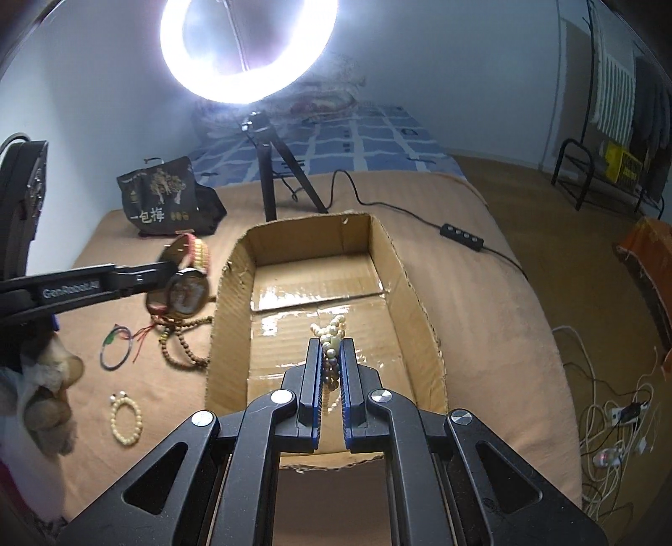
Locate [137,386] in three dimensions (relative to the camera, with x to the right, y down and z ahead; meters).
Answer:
(-0.234, 0.130, 0.228)

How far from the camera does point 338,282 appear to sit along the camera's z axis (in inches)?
12.12

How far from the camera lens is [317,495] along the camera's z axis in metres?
0.158

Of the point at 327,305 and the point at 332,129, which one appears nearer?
the point at 327,305

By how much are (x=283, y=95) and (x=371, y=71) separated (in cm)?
63.9

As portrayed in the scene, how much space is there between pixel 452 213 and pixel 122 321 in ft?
1.880

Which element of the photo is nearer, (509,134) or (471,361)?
(471,361)

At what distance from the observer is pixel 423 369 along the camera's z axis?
195 mm

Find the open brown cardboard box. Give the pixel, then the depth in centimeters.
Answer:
(416, 305), 21.1 centimeters

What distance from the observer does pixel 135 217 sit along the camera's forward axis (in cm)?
41.7

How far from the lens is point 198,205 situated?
38.1 cm

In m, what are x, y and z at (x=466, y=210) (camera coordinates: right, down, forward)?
(0.245, -0.124, 0.412)

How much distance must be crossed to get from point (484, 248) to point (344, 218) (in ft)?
0.711

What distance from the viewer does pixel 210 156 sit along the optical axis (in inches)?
31.60

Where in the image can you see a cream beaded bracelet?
(332,332)

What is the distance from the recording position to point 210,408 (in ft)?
0.527

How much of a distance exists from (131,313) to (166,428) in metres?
0.203

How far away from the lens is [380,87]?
1.176 metres

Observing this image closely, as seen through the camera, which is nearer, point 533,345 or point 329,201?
point 533,345
